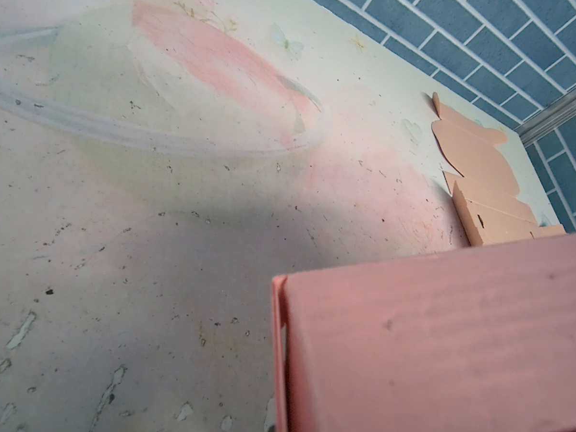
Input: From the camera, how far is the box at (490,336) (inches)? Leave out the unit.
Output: 2.4
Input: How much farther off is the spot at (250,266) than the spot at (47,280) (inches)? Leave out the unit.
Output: 2.4
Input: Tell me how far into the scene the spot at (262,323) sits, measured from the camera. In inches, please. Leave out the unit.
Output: 8.0
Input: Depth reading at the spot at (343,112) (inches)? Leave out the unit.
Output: 14.8
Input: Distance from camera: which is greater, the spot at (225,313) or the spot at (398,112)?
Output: spot at (398,112)
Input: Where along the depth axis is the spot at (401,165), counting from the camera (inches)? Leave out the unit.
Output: 15.4
